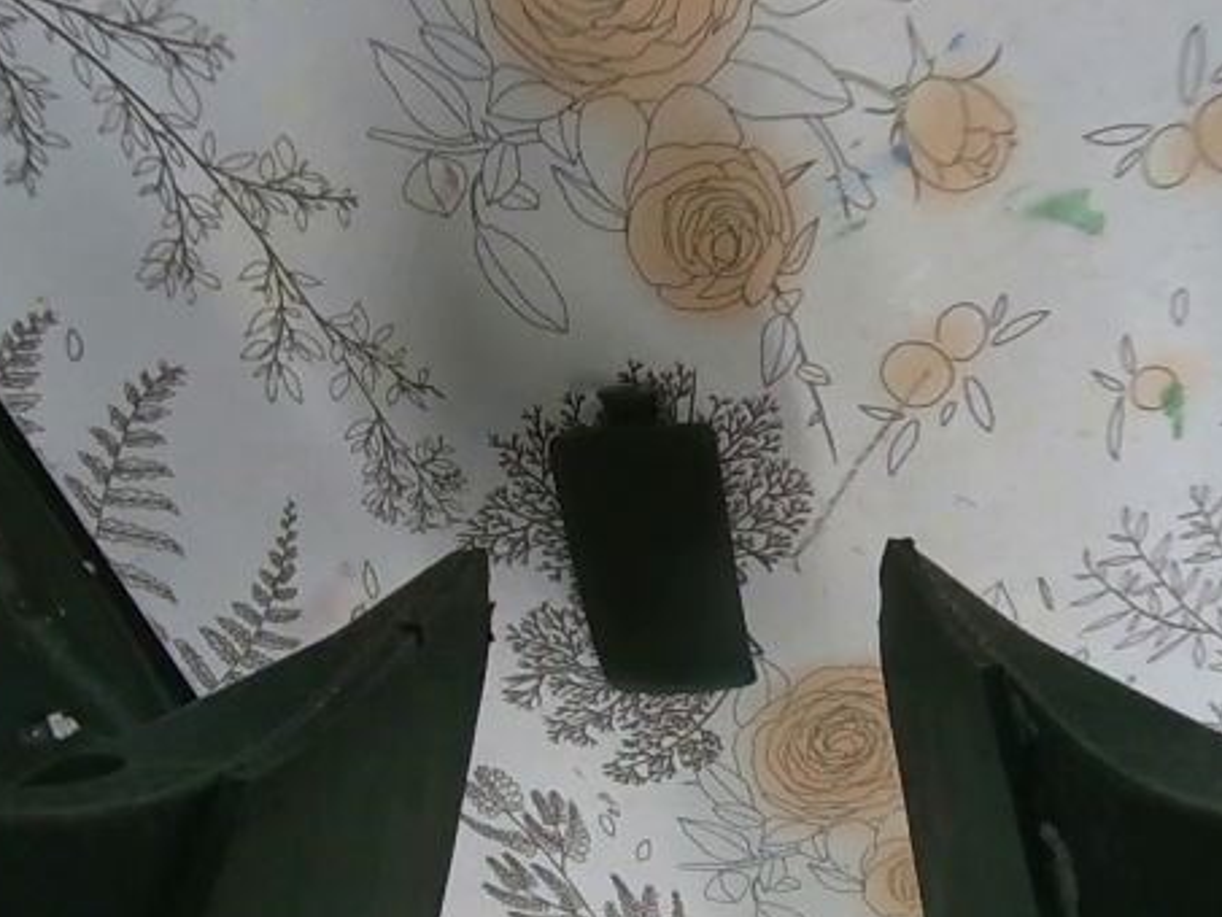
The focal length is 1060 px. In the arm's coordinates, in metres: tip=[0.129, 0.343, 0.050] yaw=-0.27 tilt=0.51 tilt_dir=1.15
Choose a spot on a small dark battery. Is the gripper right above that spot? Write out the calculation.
Small dark battery: at (635, 473)
Where the gripper would land: (675, 506)
Offset right in the picture ≈ -0.006 m
Offset up in the picture ≈ 0.007 m
Picture right, in the arm's axes = (cos(yaw), sin(yaw)) = (cos(-0.27), sin(-0.27)) = (0.964, -0.267)
Picture up, in the arm's axes = (-sin(yaw), cos(yaw)) = (0.267, 0.964)
Move = offset right × picture right + offset up × picture up = -0.006 × (0.964, -0.267) + 0.007 × (0.267, 0.964) = (-0.004, 0.008) m
Target = tip + move = (0.129, 0.343) + (-0.004, 0.008) = (0.125, 0.351) m
Distance to move = √((-0.004)² + 0.008²) = 0.009 m
Lined up (within 0.02 m)? 0.009 < 0.02, so yes
